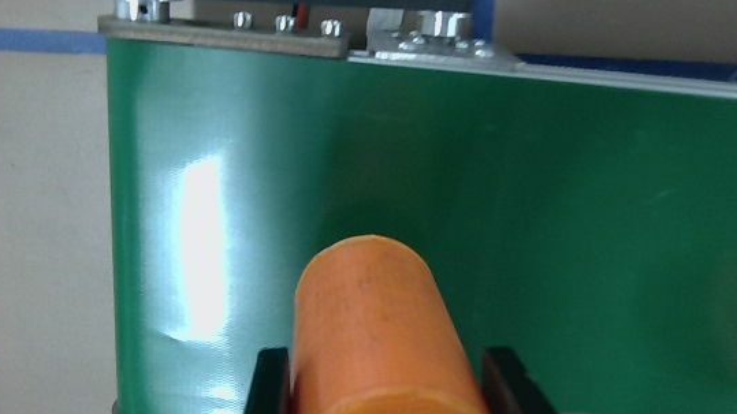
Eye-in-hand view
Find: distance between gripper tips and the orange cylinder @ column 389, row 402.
3.2 cm
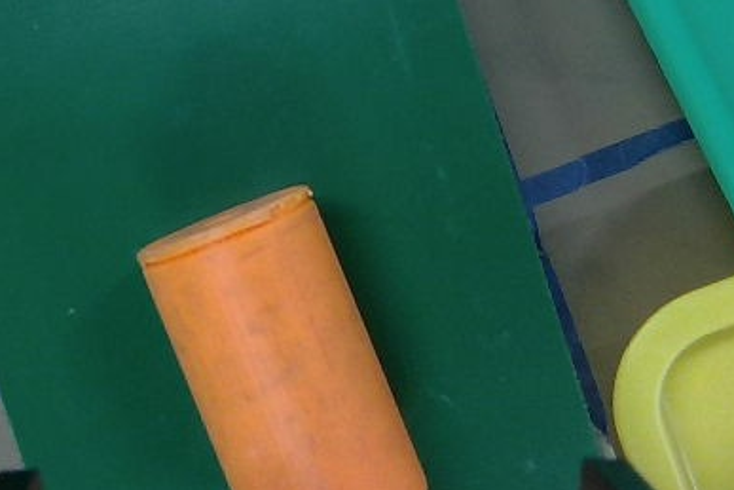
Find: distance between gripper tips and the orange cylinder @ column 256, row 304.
4.5 cm
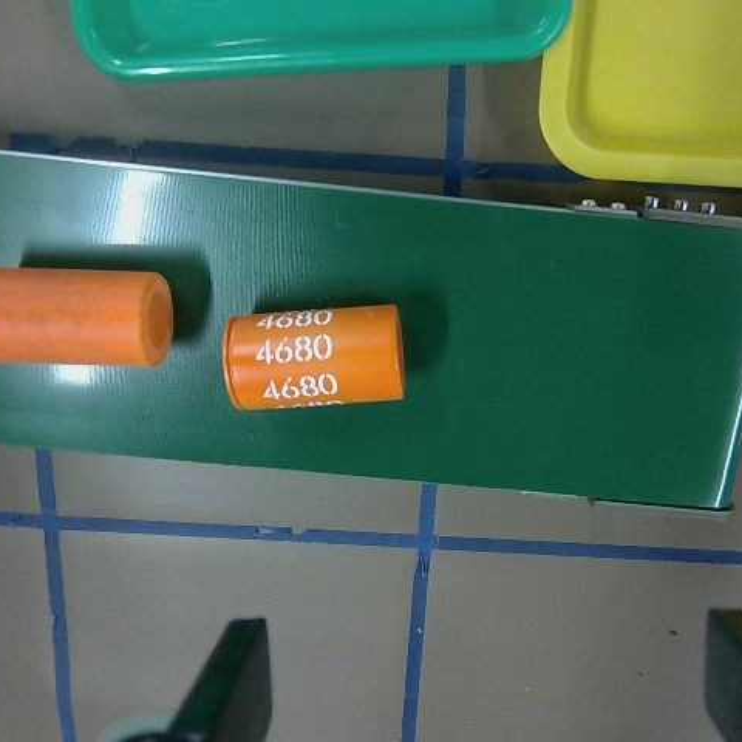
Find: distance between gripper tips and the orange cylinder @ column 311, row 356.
19.8 cm
